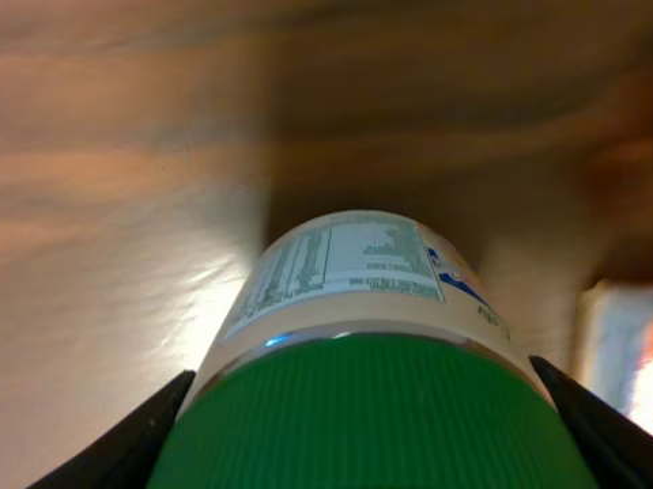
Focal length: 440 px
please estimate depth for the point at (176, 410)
~7.1 centimeters.
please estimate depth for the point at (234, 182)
~12.8 centimeters.
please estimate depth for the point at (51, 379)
~14.5 centimeters.
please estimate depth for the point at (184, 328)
~14.0 centimeters.
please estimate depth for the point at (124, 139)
~12.5 centimeters.
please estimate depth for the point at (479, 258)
~13.2 centimeters.
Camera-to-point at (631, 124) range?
~12.0 centimeters.
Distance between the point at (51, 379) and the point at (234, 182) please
~8.8 centimeters.
